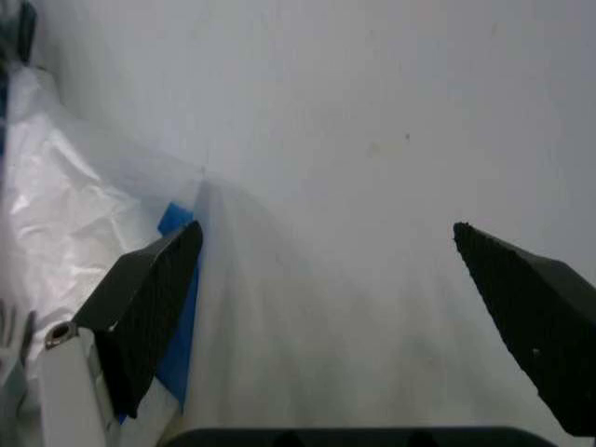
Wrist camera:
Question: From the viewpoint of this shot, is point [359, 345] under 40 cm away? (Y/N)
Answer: Y

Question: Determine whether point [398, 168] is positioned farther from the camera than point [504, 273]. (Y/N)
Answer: Y

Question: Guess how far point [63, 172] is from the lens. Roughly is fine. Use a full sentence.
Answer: In this image, the depth of point [63, 172] is roughly 15 cm.

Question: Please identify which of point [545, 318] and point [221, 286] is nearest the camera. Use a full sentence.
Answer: Between point [545, 318] and point [221, 286], the one that comes first in depth is point [545, 318].

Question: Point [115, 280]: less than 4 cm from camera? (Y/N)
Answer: N

